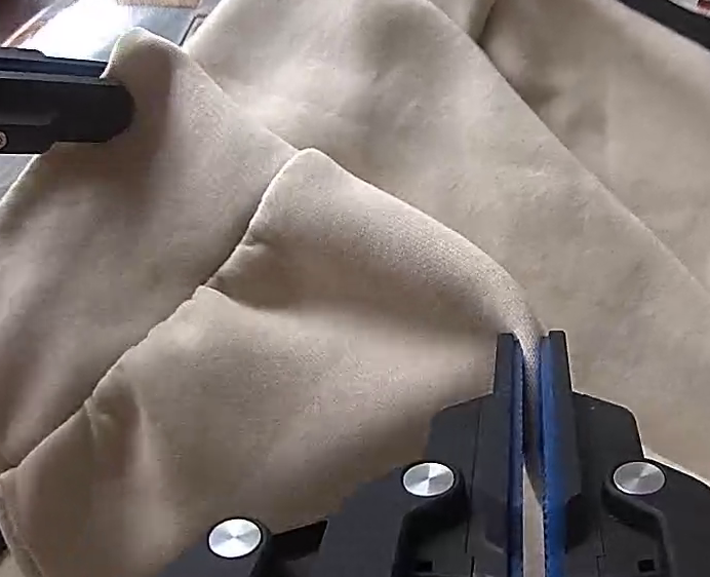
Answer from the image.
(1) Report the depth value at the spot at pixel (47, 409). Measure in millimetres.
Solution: approximately 141 millimetres
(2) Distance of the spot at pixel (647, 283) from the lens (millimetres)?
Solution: approximately 132 millimetres
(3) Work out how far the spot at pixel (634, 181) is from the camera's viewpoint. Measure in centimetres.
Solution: approximately 14.8 centimetres
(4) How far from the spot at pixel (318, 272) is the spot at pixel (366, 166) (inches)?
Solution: approximately 1.2 inches
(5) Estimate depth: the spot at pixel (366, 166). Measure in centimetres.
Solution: approximately 14.8 centimetres
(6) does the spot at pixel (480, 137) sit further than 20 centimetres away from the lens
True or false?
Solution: false
